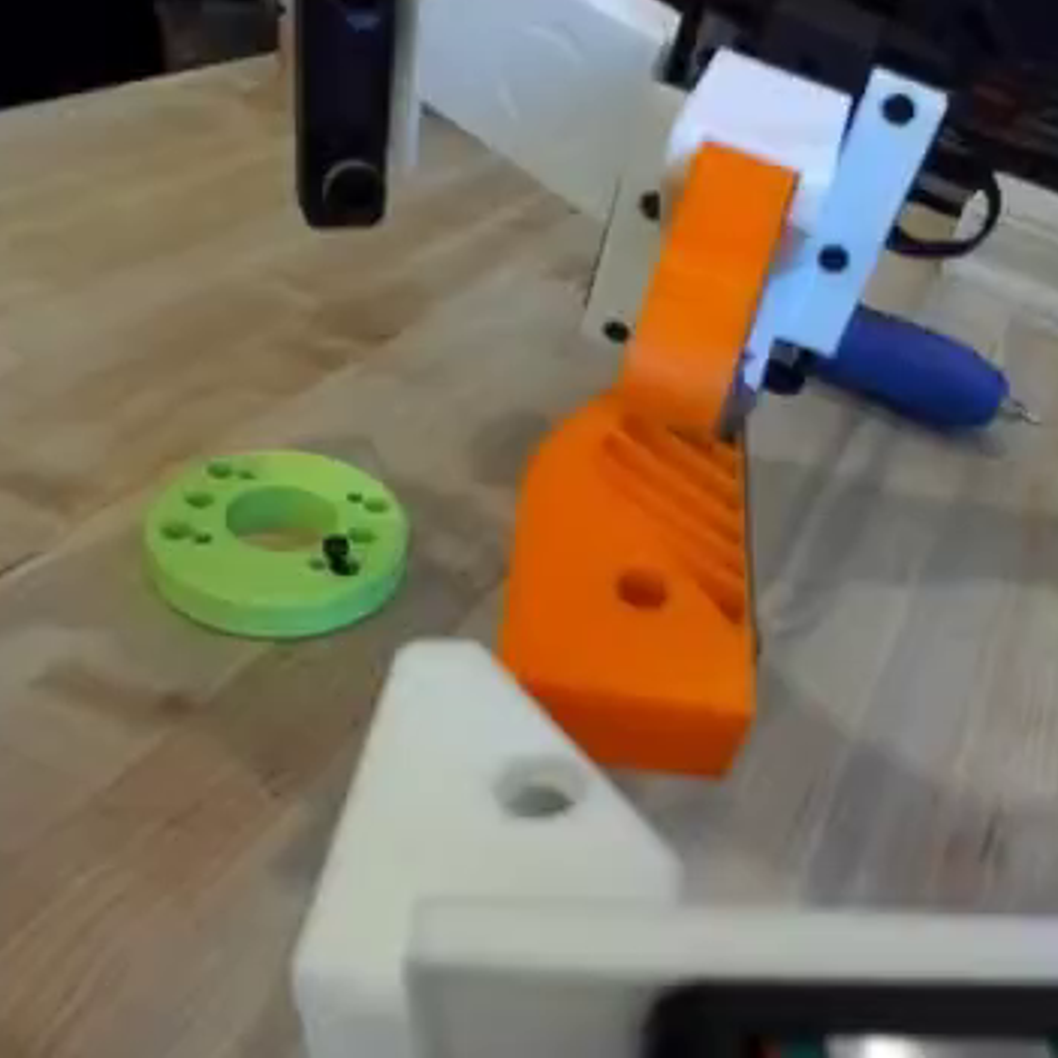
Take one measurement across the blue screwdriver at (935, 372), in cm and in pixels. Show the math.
Real size ≈ 4.7 cm
Endpoints: (914, 419), (951, 340)
Apparent size = √((951 − 914)² + (419 − 340)²) = 87 px
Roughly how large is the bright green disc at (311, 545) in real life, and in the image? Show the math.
Real size ≈ 8.7 cm
Endpoints: (146, 545), (405, 545)
Apparent size = 405 − 146 = 259 px
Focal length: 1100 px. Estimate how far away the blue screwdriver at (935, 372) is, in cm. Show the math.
Distance = focal length × real size / apparent size = 1100 × 4.7 / 87 = 59.4 cm
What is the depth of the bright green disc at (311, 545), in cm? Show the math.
Distance = focal length × real size / apparent size = 1100 × 8.7 / 259 = 36.9 cm
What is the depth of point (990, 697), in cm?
44.2
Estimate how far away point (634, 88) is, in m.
0.312
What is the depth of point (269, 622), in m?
0.374
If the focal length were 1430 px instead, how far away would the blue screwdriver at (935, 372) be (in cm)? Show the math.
Distance = focal length × real size / apparent size = 1430 × 4.7 / 87 = 77.3 cm
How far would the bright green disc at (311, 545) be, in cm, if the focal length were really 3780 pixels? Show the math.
Distance = focal length × real size / apparent size = 3780 × 8.7 / 259 = 127.0 cm
